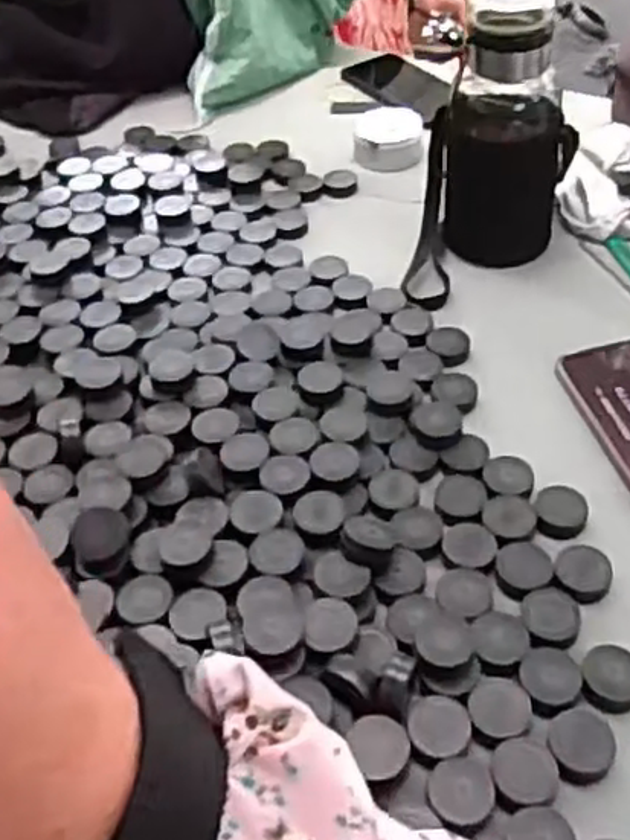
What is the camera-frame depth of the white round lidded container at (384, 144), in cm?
95.0
